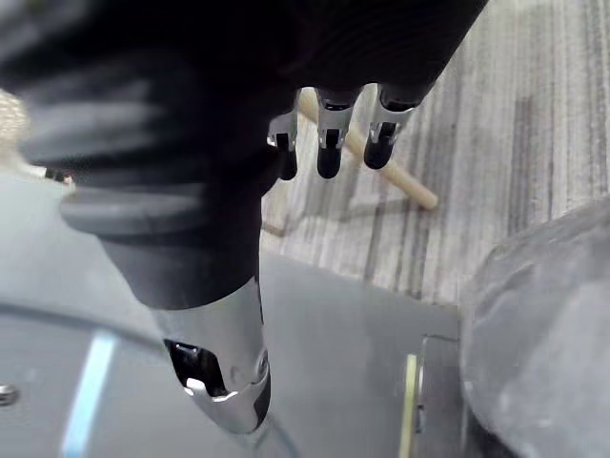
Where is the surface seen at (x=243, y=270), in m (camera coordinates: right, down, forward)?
(-0.012, 0.007, 0.063)

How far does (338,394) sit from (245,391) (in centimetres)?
15.9

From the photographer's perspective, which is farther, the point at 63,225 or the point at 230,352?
the point at 63,225

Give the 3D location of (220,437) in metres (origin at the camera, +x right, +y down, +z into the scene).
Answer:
(-0.041, 0.104, 0.152)

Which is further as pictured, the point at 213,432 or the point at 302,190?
the point at 302,190

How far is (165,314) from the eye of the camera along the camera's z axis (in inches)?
2.39

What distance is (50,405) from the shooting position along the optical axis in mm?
113

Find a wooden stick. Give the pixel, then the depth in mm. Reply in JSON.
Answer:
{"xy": [408, 185], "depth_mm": 436}

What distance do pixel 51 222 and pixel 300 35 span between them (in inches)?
5.70

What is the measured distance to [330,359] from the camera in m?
0.214

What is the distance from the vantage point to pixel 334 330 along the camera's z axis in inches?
8.89

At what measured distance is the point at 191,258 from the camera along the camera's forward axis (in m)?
0.054

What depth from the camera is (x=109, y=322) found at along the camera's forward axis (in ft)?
0.436

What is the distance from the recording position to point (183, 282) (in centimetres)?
5.6

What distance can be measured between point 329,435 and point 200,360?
17.4 cm

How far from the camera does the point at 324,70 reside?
66 millimetres

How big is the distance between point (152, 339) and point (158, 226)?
117 millimetres

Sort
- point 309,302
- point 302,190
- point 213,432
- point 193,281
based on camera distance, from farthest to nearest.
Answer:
point 302,190
point 309,302
point 213,432
point 193,281
